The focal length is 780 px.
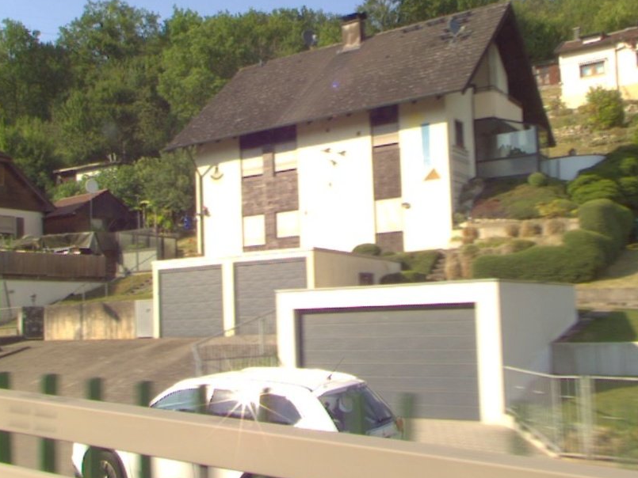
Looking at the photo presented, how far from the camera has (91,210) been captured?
1734 inches

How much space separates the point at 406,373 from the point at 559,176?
19.8 m

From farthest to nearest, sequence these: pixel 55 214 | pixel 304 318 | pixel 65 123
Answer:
1. pixel 65 123
2. pixel 55 214
3. pixel 304 318

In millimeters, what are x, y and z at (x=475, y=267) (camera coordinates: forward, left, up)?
(25045, -4969, -884)

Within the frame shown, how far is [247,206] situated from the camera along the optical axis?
3376 cm

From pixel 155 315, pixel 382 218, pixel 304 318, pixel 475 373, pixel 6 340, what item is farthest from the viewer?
pixel 382 218

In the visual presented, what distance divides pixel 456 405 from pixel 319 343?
10.8 feet

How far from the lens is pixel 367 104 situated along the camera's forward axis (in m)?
30.2

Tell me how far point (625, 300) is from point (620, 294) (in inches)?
8.2

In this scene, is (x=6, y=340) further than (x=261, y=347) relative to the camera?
Yes

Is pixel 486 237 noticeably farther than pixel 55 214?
No

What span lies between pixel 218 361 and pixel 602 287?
467 inches

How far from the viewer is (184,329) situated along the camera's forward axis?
24.3 m

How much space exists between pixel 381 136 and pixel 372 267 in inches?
284

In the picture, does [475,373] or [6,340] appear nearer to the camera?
[475,373]

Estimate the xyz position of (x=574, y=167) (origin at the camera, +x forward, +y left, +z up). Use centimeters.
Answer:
(3275, -1054, 284)

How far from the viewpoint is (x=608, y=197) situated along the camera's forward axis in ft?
92.5

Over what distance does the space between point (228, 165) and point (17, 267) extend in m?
9.87

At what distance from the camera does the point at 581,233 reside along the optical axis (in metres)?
24.0

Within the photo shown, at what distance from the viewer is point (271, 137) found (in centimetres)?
3331

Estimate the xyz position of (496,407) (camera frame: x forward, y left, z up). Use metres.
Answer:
(14.59, -3.28, -3.01)

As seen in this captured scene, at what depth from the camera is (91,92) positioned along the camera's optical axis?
2925 inches

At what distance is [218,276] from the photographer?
2379cm
